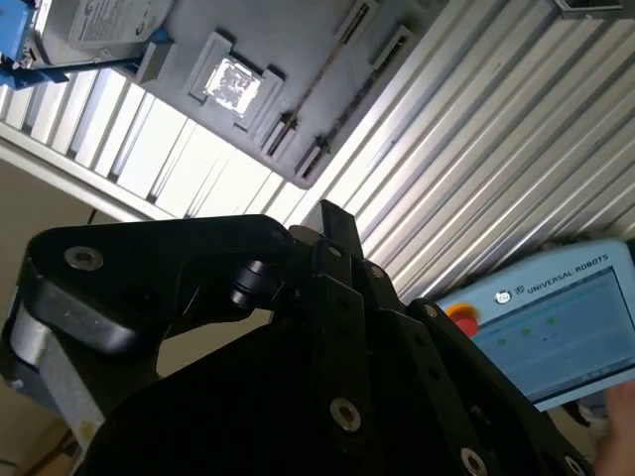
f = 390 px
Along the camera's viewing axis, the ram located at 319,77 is 32cm out.
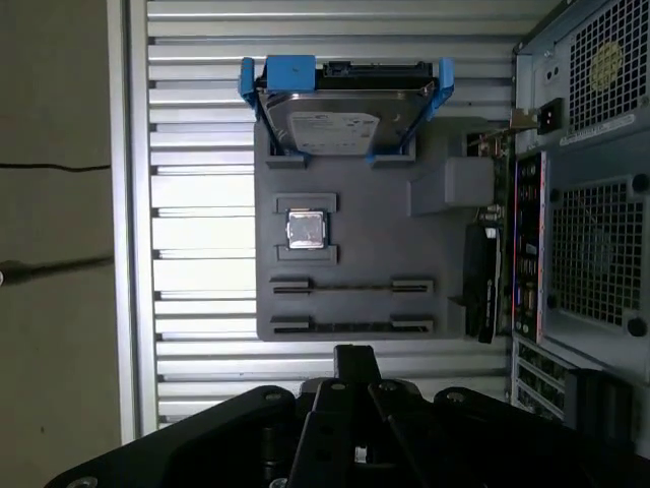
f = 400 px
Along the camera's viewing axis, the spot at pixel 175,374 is 38cm out.
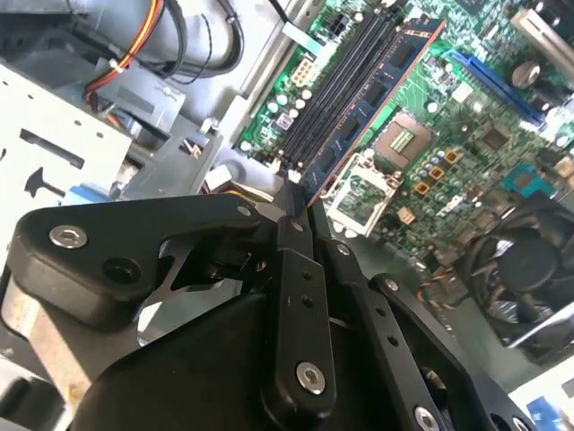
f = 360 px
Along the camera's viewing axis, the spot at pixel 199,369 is 6cm out.
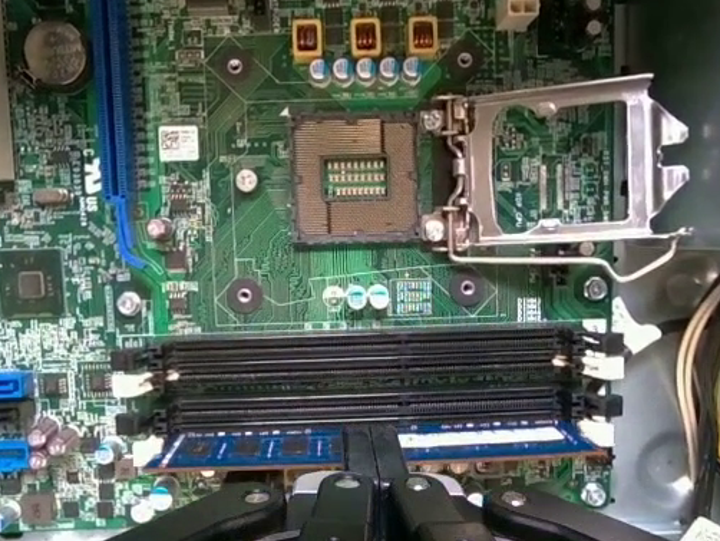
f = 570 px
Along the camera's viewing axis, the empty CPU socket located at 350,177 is 19cm out.
